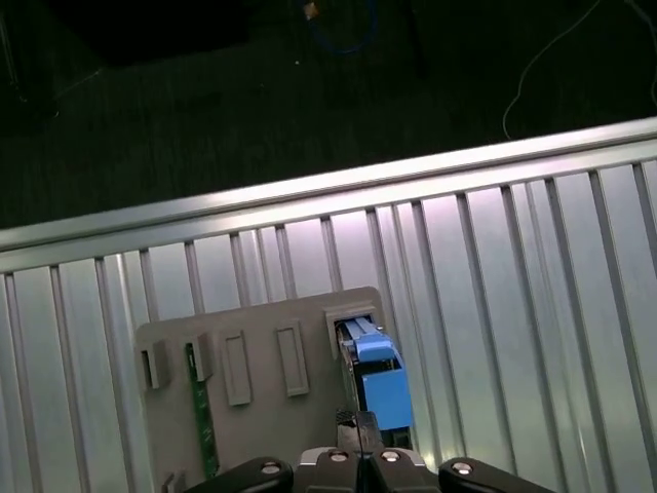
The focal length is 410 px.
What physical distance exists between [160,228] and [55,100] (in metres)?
1.079

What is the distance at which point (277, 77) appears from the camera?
1145mm

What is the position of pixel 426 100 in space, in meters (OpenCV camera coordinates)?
(0.274, -0.426, 1.138)

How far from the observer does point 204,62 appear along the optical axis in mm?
1142

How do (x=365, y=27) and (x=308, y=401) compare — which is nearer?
(x=308, y=401)

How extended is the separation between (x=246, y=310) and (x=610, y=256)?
31.6 centimetres

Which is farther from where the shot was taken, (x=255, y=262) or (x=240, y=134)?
(x=240, y=134)

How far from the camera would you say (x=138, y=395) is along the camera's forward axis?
34.0 centimetres

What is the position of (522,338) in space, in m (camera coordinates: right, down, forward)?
(0.165, 0.075, 0.346)

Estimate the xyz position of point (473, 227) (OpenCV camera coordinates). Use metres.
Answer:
(0.125, -0.021, 0.350)

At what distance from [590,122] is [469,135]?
1.135 ft

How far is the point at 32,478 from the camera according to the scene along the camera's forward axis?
33.6cm

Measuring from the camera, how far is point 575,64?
1.146 meters

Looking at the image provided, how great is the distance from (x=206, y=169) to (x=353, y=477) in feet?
3.638

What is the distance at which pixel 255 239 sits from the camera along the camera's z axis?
13.70 inches

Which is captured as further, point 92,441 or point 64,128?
point 64,128

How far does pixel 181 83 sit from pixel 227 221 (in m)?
0.965

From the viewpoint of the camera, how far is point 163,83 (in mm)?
1135

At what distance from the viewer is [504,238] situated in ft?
1.147

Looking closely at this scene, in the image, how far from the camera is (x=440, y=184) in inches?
13.83

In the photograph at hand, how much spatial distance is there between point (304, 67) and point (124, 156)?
562 mm
